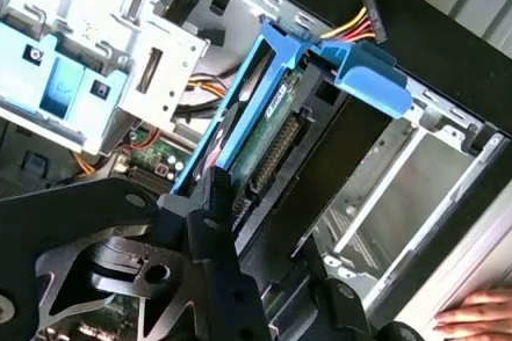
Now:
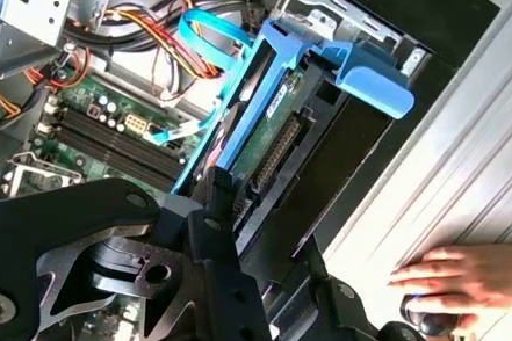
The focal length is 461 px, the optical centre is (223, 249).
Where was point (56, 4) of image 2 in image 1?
[171, 94]
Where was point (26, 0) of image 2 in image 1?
[144, 91]
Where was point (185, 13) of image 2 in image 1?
hidden
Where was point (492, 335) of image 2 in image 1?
out of view
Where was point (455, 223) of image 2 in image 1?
[494, 267]
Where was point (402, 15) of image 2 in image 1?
[487, 107]
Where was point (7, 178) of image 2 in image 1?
hidden
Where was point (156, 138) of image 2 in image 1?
hidden
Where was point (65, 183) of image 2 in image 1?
hidden
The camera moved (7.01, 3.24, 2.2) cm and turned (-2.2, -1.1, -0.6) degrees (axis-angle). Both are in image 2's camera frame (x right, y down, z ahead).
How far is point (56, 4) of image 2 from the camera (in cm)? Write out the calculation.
Match in image 1: (171, 94)
Lens distortion: small
Corrected for the turn = (171, 94) rotated by (2.2, 1.1, 0.6) degrees = (181, 74)
Shift in x = 181 - 56 = 125 px
Pixels from centre = 181 - 223 = -42 px
Depth = (focal length * move right - pixels from centre * move ahead) / shift = (461 * 7.01 - (-42) * 2.2) / 125 = (3231.61 - (-92.4)) / 125 = 3324.01 / 125 = 26.6 cm
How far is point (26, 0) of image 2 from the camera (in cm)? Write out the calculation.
Match in image 1: (144, 91)
Lens distortion: small
Corrected for the turn = (144, 91) rotated by (2.2, 1.1, 0.6) degrees = (154, 71)
Shift in x = 154 - 26 = 128 px
Pixels from centre = 154 - 223 = -69 px
Depth = (focal length * move right - pixels from centre * move ahead) / shift = (461 * 7.01 - (-69) * 2.2) / 128 = (3231.61 - (-151.8)) / 128 = 3383.41 / 128 = 26.4 cm
